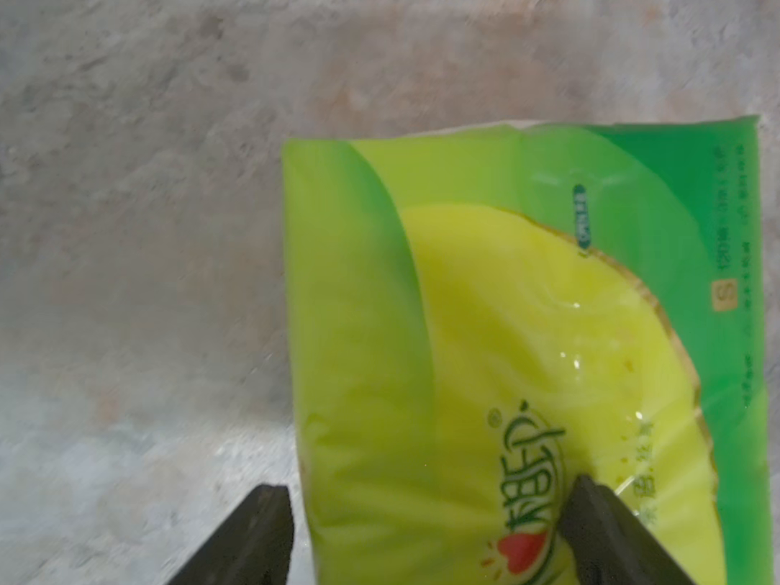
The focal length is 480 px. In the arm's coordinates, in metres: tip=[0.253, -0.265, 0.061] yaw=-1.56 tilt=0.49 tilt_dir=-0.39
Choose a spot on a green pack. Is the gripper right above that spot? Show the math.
Green pack: at (510, 337)
Going straight down, the gripper lands at: (436, 498)
Error right in the image ≈ 0.011 m
Error up in the image ≈ 0.032 m
Image right, in the arm's axes = (cos(yaw), sin(yaw)) = (cos(-1.56), sin(-1.56)) = (0.011, -1.000)
Image up, in the arm's axes = (-sin(yaw), cos(yaw)) = (1.000, 0.011)
Move = error right × image right + error up × image up = 0.011 × (0.011, -1.000) + 0.032 × (1.000, 0.011) = (0.032, -0.011) m
New position = tip + move = (0.253, -0.265) + (0.032, -0.011) = (0.285, -0.276) m
Length of the move = √(0.032² + (-0.011)²) = 0.034 m
Lined up (within 0.02 m)? 0.034 ≥ 0.02, so no
